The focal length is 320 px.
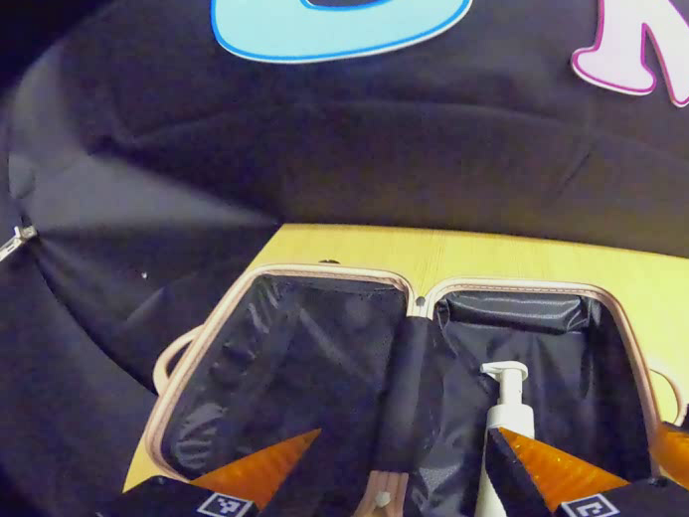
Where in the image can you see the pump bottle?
[513,417]

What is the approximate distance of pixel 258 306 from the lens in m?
0.383

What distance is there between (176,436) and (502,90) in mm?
526

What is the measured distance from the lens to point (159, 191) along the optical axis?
1.578ft

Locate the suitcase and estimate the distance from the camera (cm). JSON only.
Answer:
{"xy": [414, 299], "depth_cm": 32.0}

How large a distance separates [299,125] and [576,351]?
0.450 m

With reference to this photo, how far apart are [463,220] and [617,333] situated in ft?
0.877

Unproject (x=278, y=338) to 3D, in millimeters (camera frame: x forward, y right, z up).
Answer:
(352, -79, -102)

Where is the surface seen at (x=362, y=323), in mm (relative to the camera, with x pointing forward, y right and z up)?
(344, 19, -81)

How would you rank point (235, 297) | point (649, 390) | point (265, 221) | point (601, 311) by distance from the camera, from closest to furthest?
point (649, 390)
point (601, 311)
point (235, 297)
point (265, 221)

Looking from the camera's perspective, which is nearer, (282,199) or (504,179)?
(504,179)

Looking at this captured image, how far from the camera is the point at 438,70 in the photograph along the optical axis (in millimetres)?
266

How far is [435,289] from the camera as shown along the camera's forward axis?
0.335m

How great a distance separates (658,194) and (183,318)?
899 millimetres

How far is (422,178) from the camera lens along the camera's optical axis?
1.252 ft

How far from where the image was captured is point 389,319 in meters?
0.338

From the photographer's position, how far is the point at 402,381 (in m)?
0.243

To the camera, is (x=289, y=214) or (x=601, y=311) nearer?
(x=601, y=311)

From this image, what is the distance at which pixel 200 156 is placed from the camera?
0.416 m
